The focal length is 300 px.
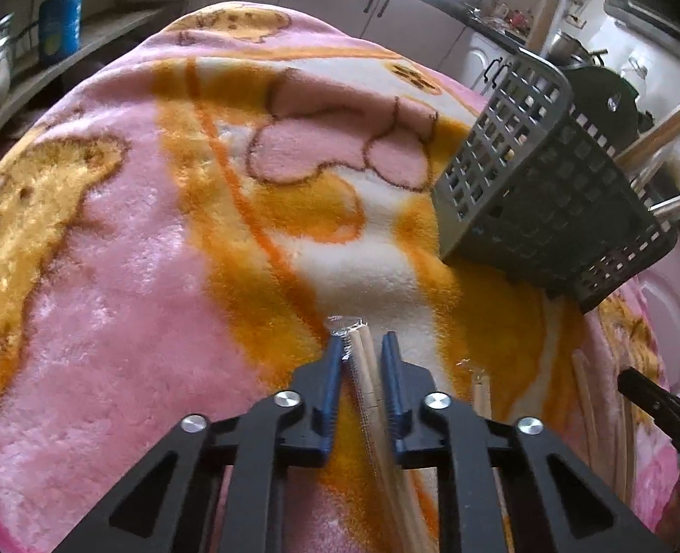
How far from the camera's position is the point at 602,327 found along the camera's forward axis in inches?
8.29

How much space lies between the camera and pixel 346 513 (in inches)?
3.33

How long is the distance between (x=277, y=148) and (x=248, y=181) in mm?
36

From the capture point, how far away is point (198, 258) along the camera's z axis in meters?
0.118

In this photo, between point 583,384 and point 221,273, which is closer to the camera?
point 221,273

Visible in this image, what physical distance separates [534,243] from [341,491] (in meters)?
0.167

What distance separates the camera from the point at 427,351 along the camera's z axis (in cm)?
13.2

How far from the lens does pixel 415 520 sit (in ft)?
0.284

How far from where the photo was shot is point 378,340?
12.7 cm

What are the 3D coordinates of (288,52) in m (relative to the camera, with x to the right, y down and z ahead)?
(-0.061, -0.246, 0.266)

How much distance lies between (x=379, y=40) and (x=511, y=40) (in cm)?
61.7

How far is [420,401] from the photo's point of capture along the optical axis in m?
0.080

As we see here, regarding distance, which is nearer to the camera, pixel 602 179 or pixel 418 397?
pixel 418 397

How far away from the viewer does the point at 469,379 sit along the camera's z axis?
132 mm

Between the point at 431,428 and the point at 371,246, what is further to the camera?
the point at 371,246

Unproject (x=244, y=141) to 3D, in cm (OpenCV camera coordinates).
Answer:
(-5.8, -8.0, 16.4)

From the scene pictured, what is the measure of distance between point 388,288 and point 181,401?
0.102 meters

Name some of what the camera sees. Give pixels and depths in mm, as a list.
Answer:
- dark grey perforated utensil basket (548,189): 123 mm
- blanket (582,399): 151 mm
